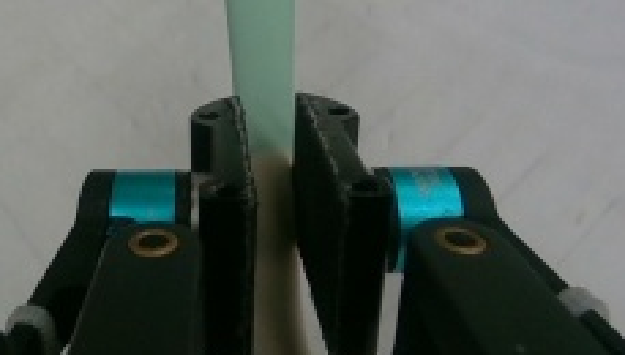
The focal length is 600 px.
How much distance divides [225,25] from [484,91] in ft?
0.285

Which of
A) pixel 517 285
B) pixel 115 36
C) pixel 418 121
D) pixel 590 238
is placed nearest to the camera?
pixel 517 285

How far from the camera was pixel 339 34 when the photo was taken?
0.198 metres

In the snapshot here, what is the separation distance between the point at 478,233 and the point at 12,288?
129 millimetres

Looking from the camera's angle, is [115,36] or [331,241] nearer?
[331,241]

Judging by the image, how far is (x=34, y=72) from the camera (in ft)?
0.642

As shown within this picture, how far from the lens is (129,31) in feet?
0.668

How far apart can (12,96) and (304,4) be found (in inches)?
4.22

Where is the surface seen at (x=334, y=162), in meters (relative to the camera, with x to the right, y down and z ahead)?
(0.003, -0.002, 0.085)

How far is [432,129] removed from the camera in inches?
6.94

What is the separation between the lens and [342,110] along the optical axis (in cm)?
10.5

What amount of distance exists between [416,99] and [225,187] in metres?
0.115

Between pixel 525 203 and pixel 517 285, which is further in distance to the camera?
pixel 525 203

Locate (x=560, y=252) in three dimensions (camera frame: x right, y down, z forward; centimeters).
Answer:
(5.8, 1.7, 15.5)

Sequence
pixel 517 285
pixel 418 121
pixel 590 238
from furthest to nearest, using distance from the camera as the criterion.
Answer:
pixel 418 121 > pixel 590 238 > pixel 517 285

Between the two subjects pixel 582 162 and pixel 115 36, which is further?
pixel 115 36

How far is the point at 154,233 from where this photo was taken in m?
0.069

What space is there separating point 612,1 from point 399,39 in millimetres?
66

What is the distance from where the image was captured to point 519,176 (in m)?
0.167

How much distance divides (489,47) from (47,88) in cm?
14.5

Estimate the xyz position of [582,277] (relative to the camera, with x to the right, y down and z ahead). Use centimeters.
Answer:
(6.1, 2.2, 15.2)

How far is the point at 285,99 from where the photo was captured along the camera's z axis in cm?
11.8

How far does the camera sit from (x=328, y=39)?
0.646 ft
